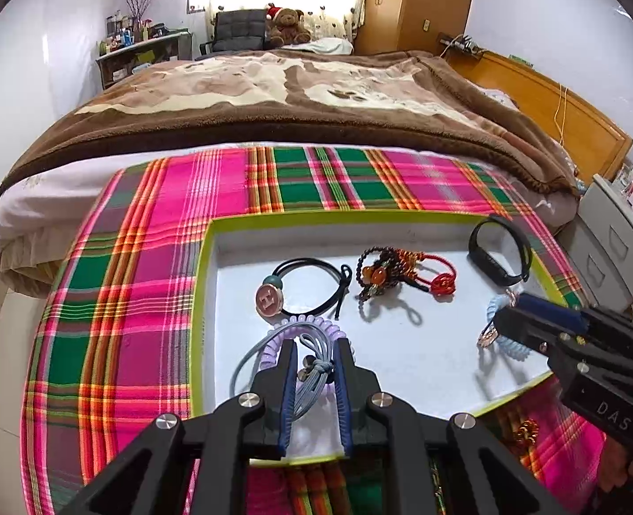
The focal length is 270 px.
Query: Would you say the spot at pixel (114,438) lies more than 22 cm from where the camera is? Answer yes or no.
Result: no
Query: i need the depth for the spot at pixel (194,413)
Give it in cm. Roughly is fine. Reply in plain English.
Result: Looks like 10 cm.
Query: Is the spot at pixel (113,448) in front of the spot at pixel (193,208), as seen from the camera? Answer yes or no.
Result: yes
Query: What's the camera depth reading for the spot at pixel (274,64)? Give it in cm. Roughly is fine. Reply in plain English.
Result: It's 101 cm away.
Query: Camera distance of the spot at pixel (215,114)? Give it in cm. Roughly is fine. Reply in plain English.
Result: Estimated at 40 cm.
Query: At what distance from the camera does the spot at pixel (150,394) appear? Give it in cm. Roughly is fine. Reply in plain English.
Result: Maybe 12 cm.
